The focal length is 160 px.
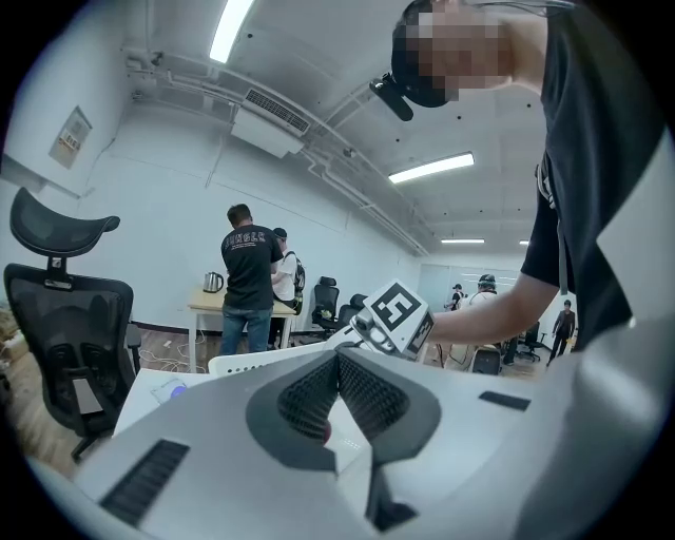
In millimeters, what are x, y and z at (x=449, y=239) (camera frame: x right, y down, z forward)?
(3269, -875, 3986)

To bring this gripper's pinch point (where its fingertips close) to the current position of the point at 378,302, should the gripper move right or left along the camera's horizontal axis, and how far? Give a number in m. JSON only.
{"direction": "right", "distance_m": 0.052}

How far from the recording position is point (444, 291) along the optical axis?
4669mm

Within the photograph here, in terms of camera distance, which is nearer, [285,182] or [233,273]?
[233,273]

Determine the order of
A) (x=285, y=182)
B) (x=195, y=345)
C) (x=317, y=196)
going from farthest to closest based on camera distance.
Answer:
(x=317, y=196) → (x=285, y=182) → (x=195, y=345)

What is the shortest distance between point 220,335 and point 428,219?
19.970ft

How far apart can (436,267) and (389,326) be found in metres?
6.029

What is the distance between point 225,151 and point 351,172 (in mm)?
2325

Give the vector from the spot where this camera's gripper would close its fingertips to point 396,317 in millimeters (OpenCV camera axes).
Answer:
(67, 7, 80)

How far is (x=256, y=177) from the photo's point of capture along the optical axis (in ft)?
7.016

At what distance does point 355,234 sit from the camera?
362.1cm

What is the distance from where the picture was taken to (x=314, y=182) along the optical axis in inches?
110.99

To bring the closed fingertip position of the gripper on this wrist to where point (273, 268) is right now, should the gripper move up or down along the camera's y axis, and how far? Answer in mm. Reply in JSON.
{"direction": "up", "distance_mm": 68}

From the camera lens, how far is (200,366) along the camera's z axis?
1.245 m

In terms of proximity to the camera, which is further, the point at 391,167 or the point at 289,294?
the point at 391,167

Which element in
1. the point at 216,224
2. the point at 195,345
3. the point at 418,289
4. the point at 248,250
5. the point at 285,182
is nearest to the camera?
the point at 248,250

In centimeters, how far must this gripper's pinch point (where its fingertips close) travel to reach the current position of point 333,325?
257.0

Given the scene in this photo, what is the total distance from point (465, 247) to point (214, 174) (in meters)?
6.805

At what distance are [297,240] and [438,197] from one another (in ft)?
12.025

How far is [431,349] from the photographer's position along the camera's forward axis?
2839 millimetres

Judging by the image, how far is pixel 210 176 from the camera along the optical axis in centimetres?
169.1

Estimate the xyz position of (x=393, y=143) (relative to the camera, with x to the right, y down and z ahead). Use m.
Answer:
(1.021, -2.252, 2.302)

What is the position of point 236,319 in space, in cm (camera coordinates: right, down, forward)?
(-75.3, 37.0, 105.9)

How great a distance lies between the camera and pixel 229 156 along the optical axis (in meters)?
1.804

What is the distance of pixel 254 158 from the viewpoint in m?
2.056

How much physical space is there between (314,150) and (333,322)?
2.778 metres
